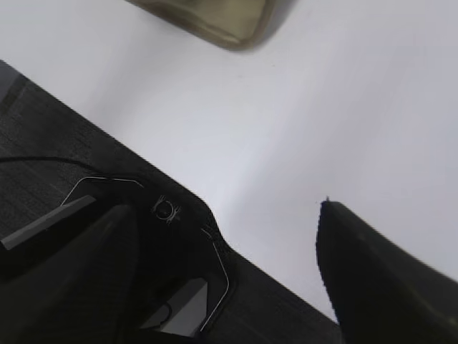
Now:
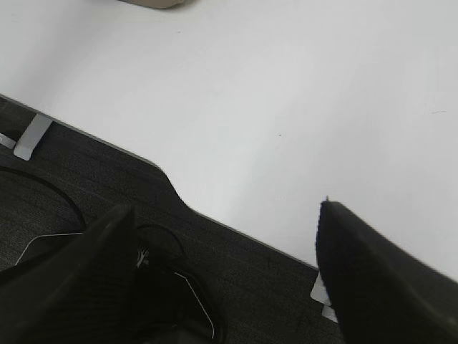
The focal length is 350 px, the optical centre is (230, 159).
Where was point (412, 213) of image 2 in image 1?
hidden
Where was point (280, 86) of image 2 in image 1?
[329, 155]
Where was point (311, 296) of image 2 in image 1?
hidden
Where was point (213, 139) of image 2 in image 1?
[260, 194]
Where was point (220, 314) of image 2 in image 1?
[236, 270]
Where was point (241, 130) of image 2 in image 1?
[286, 190]
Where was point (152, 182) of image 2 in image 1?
hidden
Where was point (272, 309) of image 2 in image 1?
hidden
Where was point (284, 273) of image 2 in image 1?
hidden
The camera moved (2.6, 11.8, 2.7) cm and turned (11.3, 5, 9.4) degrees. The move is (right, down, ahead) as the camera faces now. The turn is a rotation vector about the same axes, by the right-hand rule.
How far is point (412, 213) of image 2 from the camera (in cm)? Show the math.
Match in image 1: hidden, so can't triangulate
Estimated depth ≈ 27.7 cm
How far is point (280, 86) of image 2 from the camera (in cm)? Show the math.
Match in image 1: (329, 155)
Lens distortion: small
Without the rotation = (329, 155) rotated by (-11.3, -5, -9.4) degrees = (302, 210)
Disparity in y = 210 − 86 = 124 px
Pixels from centre = 210 − 159 = 51 px
Depth = (focal length × move down − pixels from centre × move ahead) / disparity = (350 × 11.8 − 51 × 2.7) / 124 = (4130 − 137.7) / 124 = 3992.3 / 124 = 32.2 cm
